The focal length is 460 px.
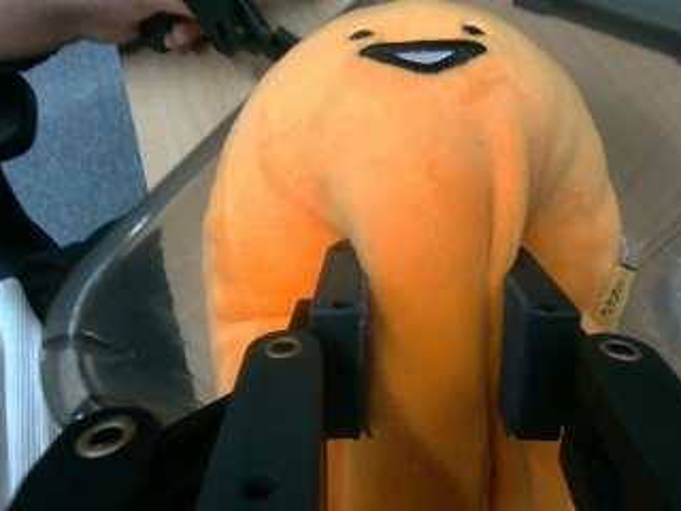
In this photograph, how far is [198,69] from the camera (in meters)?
0.368

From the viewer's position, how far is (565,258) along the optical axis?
4.61 inches

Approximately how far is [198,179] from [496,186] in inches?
3.98

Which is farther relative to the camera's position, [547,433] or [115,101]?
[115,101]

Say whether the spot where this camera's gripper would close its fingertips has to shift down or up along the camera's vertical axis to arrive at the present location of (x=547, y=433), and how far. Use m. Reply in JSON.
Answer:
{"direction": "down", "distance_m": 0.025}

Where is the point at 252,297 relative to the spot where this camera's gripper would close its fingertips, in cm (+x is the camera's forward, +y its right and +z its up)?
(0.4, -3.9, -0.4)

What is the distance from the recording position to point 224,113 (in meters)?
0.341

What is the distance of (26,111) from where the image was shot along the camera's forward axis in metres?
0.363

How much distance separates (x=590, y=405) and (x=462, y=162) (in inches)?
1.80

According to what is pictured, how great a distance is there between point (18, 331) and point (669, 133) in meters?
0.417

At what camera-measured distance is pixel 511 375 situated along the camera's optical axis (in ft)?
0.261

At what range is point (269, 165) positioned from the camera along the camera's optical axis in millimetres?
102

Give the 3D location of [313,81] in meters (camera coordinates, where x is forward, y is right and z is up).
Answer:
(0.098, -0.005, 0.037)

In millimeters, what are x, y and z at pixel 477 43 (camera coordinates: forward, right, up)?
(97, 30, 46)

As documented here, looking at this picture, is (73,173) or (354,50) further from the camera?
(73,173)

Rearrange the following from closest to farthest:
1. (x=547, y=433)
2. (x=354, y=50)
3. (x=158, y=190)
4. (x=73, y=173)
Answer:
1. (x=547, y=433)
2. (x=354, y=50)
3. (x=158, y=190)
4. (x=73, y=173)

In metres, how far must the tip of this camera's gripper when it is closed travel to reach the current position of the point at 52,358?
0.101

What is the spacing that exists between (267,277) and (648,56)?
33.6 cm

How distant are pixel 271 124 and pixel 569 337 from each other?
0.237 feet

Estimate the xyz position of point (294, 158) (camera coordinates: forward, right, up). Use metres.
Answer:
(0.097, -0.009, 0.020)

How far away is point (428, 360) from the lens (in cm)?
8.5

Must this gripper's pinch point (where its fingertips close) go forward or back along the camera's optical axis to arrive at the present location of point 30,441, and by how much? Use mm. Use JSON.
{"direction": "forward", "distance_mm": 144}

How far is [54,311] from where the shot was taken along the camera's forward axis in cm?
13.7

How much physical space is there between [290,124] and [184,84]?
303 millimetres

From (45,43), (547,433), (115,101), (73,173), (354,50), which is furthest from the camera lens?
(115,101)

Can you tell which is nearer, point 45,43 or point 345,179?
point 345,179

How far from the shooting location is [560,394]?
0.075 metres
